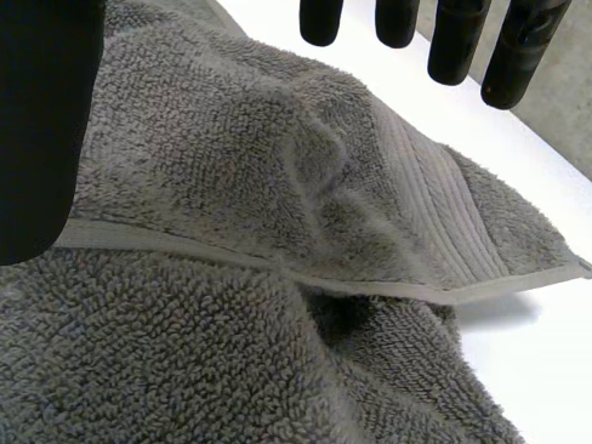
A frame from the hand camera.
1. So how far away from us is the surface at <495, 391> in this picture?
Roughly 235 mm.
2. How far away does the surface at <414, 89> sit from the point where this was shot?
The depth is 490 mm.
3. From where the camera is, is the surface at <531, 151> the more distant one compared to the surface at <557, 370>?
Yes
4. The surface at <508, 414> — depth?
Depth: 228 mm.
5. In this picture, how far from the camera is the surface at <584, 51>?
I'd estimate 573 mm.
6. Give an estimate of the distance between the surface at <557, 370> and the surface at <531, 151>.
It's about 355 mm.
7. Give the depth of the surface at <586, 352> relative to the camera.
Roughly 298 mm.
